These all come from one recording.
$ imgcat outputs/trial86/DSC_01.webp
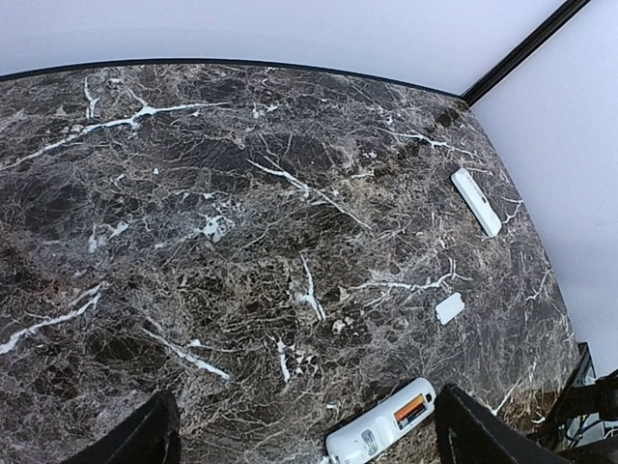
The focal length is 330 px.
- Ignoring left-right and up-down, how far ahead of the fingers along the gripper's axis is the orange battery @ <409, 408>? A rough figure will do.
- 14 centimeters
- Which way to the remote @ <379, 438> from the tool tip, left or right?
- Right
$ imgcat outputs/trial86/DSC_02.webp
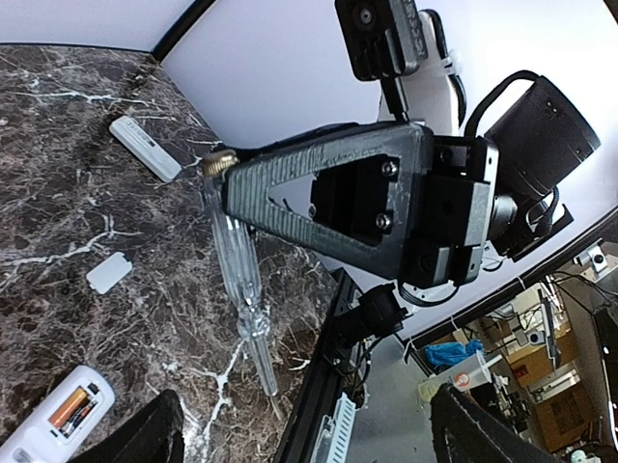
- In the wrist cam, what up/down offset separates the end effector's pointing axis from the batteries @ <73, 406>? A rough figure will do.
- Down by 12 centimeters
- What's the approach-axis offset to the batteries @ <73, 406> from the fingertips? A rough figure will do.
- 6 centimeters
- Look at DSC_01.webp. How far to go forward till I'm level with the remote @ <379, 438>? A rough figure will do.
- 11 centimeters
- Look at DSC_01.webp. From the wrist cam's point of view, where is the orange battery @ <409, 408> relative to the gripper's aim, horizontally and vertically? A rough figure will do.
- Right by 11 centimeters, down by 20 centimeters
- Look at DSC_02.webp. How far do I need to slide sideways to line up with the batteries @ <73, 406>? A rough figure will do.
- Left by 19 centimeters
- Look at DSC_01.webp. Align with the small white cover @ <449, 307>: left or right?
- Right
